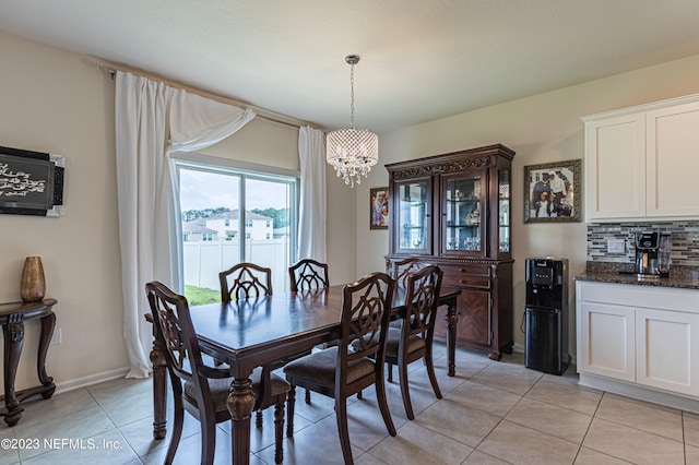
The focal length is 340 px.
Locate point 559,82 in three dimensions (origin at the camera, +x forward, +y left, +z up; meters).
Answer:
(3.22, -1.98, 1.42)

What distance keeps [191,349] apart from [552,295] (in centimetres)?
293

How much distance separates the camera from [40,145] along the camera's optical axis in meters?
2.61

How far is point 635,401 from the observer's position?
2539mm

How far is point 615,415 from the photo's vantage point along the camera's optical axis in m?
2.33

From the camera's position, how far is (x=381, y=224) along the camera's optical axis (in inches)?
190

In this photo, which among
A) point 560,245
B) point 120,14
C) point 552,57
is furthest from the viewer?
point 560,245

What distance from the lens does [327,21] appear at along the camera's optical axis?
2293 mm

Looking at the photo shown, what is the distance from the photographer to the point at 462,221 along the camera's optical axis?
3.70m

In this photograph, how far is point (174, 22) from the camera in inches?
91.0

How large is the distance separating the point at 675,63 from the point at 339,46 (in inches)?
110

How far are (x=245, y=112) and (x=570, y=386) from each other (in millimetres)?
3995

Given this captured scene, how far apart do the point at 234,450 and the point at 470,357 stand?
2669mm

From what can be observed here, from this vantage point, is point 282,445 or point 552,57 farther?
point 552,57

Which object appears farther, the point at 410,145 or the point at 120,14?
the point at 410,145

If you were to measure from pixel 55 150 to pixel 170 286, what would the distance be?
1406mm

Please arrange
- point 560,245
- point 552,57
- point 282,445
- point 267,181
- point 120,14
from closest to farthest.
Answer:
1. point 282,445
2. point 120,14
3. point 552,57
4. point 560,245
5. point 267,181

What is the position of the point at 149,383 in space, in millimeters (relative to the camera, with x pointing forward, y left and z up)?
(2828, 1661, -1253)

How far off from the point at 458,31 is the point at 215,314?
8.24 feet

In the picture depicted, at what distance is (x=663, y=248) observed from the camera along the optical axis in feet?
9.20

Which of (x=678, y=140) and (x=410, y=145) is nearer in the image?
(x=678, y=140)

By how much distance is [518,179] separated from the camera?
3619 mm

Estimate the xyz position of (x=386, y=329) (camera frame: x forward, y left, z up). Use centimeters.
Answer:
(206, -22, -58)
